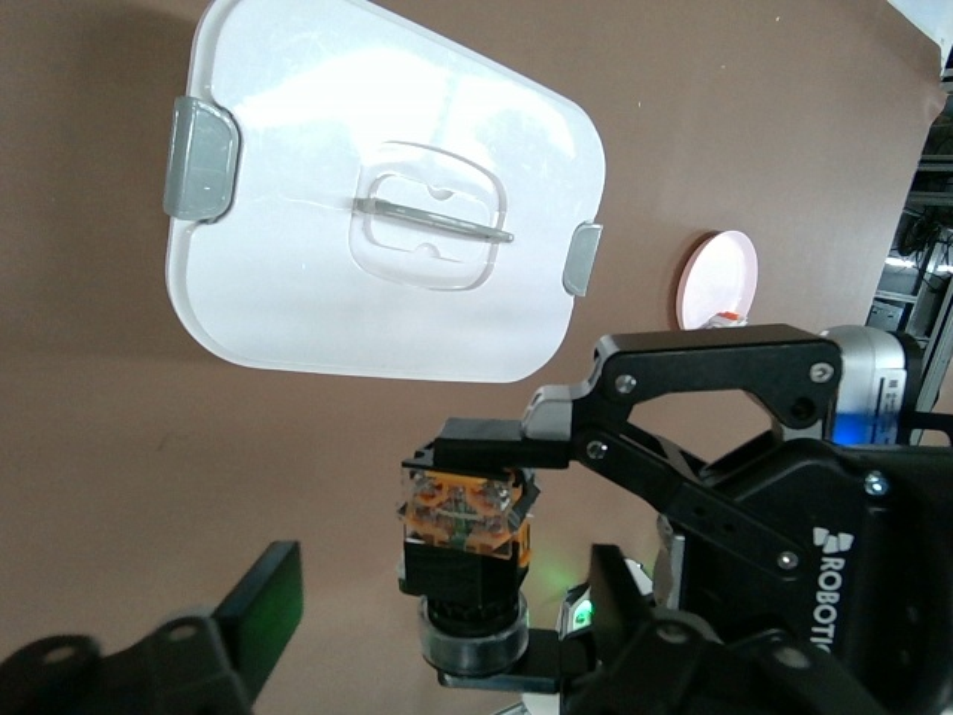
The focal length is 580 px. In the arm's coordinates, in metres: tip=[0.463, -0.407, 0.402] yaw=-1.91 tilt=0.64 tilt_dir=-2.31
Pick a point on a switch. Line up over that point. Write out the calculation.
Switch: at (463, 525)
Where the gripper would land: (445, 582)
Offset right in the picture ≈ 0.004 m
Offset up in the picture ≈ 0.019 m
Picture right, in the arm's axes = (cos(yaw), sin(yaw)) = (cos(-1.91), sin(-1.91)) = (-0.333, -0.943)
Picture up, in the arm's axes = (-sin(yaw), cos(yaw)) = (0.943, -0.333)
Move = offset right × picture right + offset up × picture up = 0.004 × (-0.333, -0.943) + 0.019 × (0.943, -0.333) = (0.017, -0.010) m
Target = tip + move = (0.463, -0.407) + (0.017, -0.010) = (0.480, -0.417) m
Distance to move = √(0.017² + (-0.010)²) = 0.01972 m
Lined up before the move (within 0.02 m)? 0.01972 < 0.02, so yes
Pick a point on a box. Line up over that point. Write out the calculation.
Box: at (387, 209)
Where the gripper would land: (445, 582)
Offset right in the picture ≈ 0.108 m (as if seen from straight overhead; perspective puts the point's pixel left of the landing spot)
Offset up in the picture ≈ 0.087 m
Picture right, in the arm's axes = (cos(yaw), sin(yaw)) = (cos(-1.91), sin(-1.91)) = (-0.333, -0.943)
Picture up, in the arm's axes = (-sin(yaw), cos(yaw)) = (0.943, -0.333)
Move = offset right × picture right + offset up × picture up = 0.108 × (-0.333, -0.943) + 0.087 × (0.943, -0.333) = (0.046, -0.131) m
Target = tip + move = (0.463, -0.407) + (0.046, -0.131) = (0.509, -0.538) m
Distance to move = √(0.046² + (-0.131)²) = 0.139 m
Lined up before the move (within 0.02 m)? 0.139 ≥ 0.02, so no
